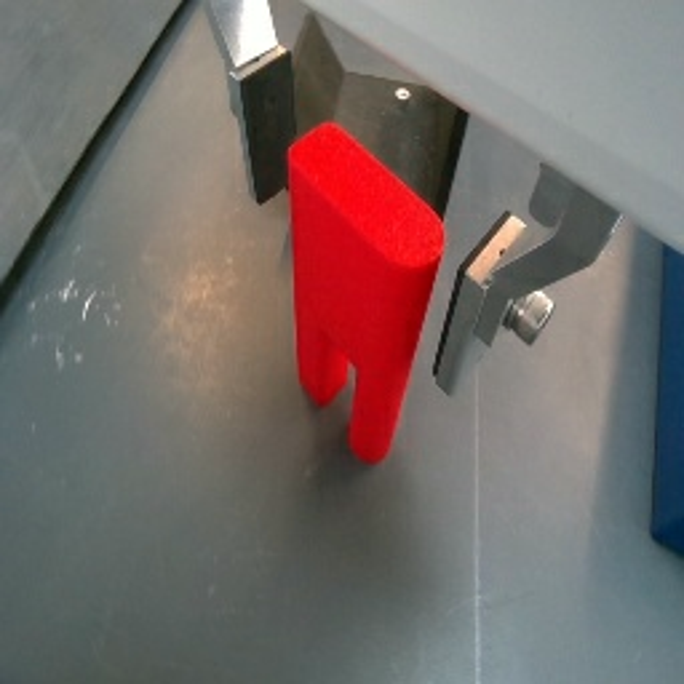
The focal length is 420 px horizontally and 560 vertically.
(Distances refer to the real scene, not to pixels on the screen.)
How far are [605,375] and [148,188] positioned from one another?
0.913ft

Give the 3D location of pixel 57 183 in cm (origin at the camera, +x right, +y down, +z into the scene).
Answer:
(-16.4, -7.1, 24.4)

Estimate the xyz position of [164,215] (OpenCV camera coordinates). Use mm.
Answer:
(-104, -58, 255)

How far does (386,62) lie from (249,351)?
0.752ft

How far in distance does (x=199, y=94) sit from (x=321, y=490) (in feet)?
0.800

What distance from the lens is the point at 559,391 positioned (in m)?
0.211

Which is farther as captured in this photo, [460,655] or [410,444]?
[410,444]

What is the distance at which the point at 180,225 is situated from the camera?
0.251m

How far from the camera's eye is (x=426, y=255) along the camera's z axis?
0.111m

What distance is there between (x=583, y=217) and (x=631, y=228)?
0.229 meters

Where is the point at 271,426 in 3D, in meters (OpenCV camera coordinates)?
(-0.030, 0.030, 0.197)

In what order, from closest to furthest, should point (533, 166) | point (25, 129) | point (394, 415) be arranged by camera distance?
1. point (394, 415)
2. point (25, 129)
3. point (533, 166)

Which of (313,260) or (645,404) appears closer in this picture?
(313,260)

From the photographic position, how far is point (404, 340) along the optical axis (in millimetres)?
131

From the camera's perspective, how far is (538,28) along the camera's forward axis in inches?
2.44

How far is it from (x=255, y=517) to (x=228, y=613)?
0.030 meters

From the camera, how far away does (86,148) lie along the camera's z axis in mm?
267

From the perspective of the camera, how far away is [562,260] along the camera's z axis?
9.4cm

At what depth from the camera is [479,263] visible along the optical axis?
0.387ft

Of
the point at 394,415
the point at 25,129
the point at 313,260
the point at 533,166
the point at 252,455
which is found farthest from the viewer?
the point at 533,166

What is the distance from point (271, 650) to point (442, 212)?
0.596ft

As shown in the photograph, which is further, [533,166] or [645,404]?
[533,166]

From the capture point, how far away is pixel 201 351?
214 millimetres
